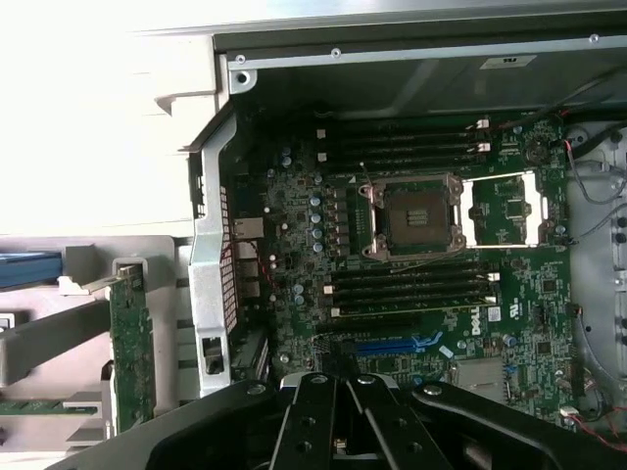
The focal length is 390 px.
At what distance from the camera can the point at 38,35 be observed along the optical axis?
36.2cm

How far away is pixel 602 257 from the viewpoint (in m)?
0.36

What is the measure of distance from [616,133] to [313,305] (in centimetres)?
33.5

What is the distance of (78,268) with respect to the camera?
0.34 metres

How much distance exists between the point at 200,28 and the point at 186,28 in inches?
0.51

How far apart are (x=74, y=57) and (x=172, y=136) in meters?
0.25

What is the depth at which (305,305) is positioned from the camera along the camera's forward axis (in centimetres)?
35.2

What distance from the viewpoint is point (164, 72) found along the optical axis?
200mm

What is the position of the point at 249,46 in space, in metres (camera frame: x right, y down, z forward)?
(-0.033, -0.100, 0.198)

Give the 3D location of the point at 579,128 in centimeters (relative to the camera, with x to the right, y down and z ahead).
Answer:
(25.6, -10.7, 36.6)

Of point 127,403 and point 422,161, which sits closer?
point 127,403

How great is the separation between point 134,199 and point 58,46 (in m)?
0.16

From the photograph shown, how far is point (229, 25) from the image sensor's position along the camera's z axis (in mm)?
360

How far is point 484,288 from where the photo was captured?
13.76 inches

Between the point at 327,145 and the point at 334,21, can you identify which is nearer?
the point at 327,145

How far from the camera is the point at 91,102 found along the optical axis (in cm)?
36.4

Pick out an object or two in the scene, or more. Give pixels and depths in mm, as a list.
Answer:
- gpu [129,348]: 308 mm
- open grey metal computer case [212,263]: 202 mm
- square metal-framed processor socket [420,216]: 349 mm
- green motherboard [293,294]: 351 mm
